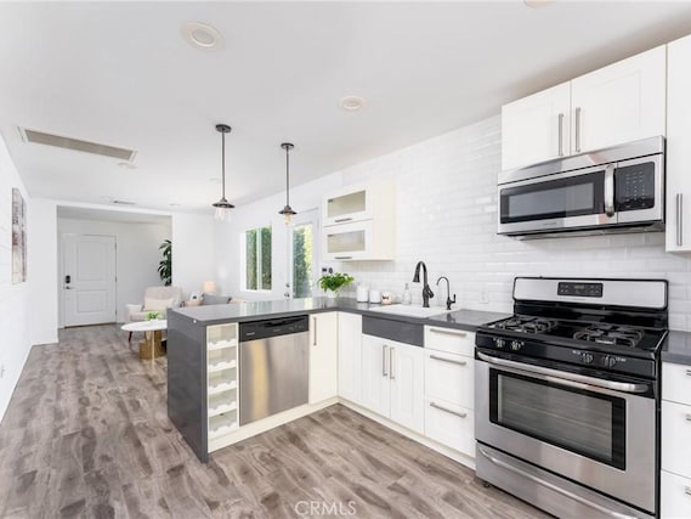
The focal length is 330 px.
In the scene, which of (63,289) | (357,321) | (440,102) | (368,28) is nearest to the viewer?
(368,28)

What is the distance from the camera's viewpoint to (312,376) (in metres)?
2.87

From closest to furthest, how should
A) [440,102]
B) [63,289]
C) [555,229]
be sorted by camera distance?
[555,229] → [440,102] → [63,289]

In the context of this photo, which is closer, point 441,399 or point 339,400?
point 441,399

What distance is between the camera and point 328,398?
9.87 ft

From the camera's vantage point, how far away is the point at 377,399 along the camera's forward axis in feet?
8.92

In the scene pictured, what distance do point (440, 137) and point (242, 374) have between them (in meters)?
2.57

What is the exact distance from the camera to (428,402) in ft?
7.73

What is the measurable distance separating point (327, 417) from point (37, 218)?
19.9ft

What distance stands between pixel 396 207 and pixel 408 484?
2.35 m

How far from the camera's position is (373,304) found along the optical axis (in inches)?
129

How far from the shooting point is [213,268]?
7.41 meters

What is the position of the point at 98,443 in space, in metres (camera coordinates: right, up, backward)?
(-1.82, -1.35, -2.44)

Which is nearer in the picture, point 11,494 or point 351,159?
point 11,494

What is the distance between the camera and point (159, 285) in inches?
322

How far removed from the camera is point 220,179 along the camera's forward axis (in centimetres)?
443

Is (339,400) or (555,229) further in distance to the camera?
(339,400)

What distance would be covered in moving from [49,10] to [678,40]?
9.71 ft

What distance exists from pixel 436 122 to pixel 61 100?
2.76 metres

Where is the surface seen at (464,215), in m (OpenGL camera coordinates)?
(1.00, 0.37, -2.81)

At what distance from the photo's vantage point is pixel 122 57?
1.85 metres

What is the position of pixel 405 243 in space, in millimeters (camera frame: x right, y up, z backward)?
(588, 156, -3309)

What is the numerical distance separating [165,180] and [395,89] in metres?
3.52
